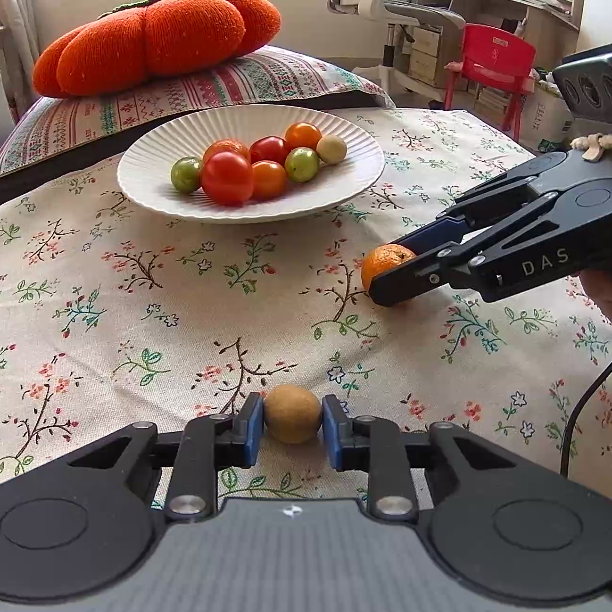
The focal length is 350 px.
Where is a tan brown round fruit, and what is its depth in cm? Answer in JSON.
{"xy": [293, 413], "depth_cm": 14.2}
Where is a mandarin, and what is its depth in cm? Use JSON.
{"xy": [385, 264], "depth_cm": 18.9}
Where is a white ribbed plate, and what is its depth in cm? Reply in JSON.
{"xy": [146, 155], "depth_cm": 25.9}
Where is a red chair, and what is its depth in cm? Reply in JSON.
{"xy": [491, 70], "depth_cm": 92.8}
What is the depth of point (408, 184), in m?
0.304
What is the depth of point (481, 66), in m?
0.944
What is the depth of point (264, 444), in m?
0.158
